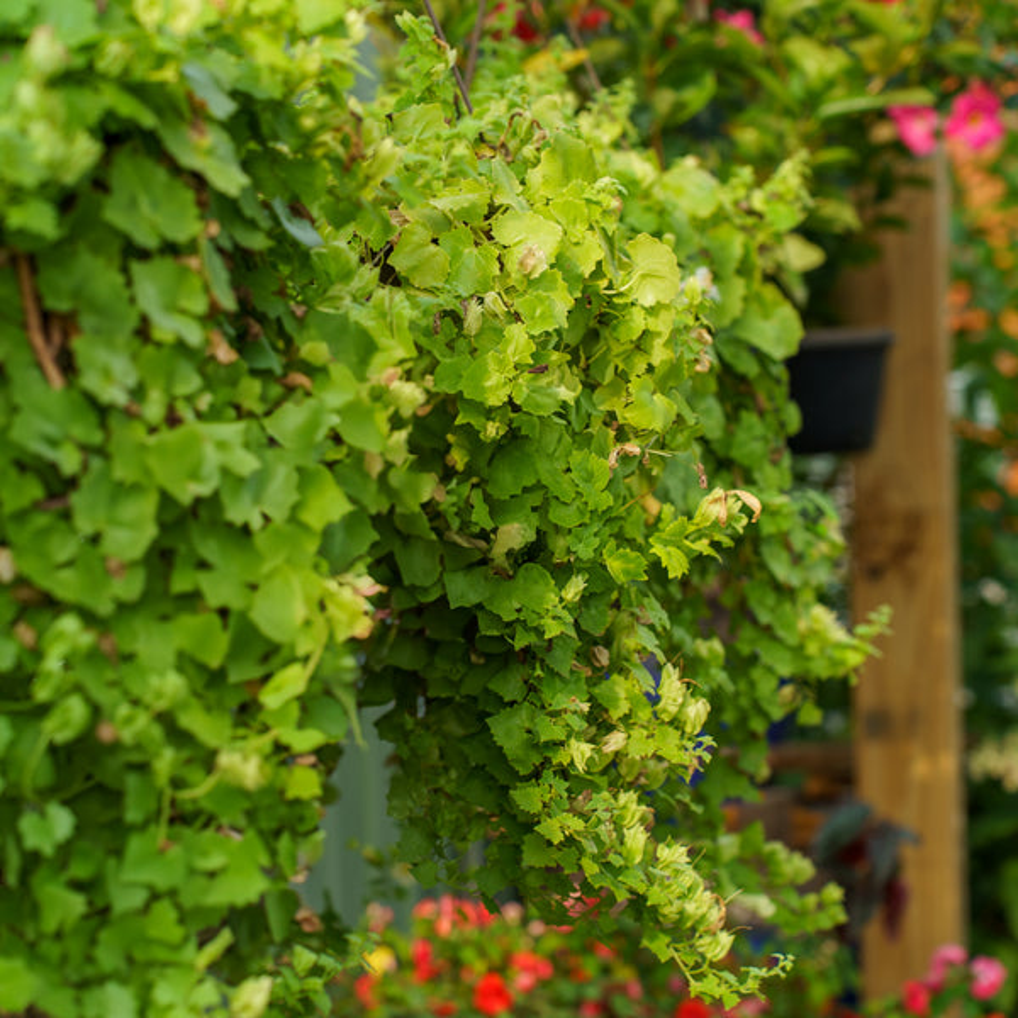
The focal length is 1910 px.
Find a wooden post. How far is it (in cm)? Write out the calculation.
Pixel: (911, 591)
Edge pixels: (911, 978), (932, 163)
Size in the image = sqrt((932 - 911)^2 + (978 - 163)^2) = 815 px
Physical size ≈ 98.3 cm
Depth = focal length * physical size / size in the image = 1910 * 98.3 / 815 = 230.4 cm
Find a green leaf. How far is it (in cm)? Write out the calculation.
Pixel: (150, 202)
Edge pixels: (111, 165), (190, 240)
Size in the image = sqrt((190 - 111)^2 + (240 - 165)^2) = 109 px
Physical size ≈ 6.3 cm
Depth = focal length * physical size / size in the image = 1910 * 6.3 / 109 = 110.4 cm
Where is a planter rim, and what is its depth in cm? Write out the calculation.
Pixel: (847, 338)
Edge pixels: (803, 340), (893, 335)
Size in the image = sqrt((893 - 803)^2 + (340 - 335)^2) = 90 px
Physical size ≈ 9.7 cm
Depth = focal length * physical size / size in the image = 1910 * 9.7 / 90 = 205.9 cm
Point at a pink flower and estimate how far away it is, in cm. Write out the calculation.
Pixel: (974, 117)
Edge pixels: (969, 146), (981, 82)
Size in the image = sqrt((981 - 969)^2 + (146 - 82)^2) = 65 px
Physical size ≈ 7.0 cm
Depth = focal length * physical size / size in the image = 1910 * 7.0 / 65 = 205.7 cm
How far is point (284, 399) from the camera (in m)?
1.157
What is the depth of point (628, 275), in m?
1.276
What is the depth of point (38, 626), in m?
1.112
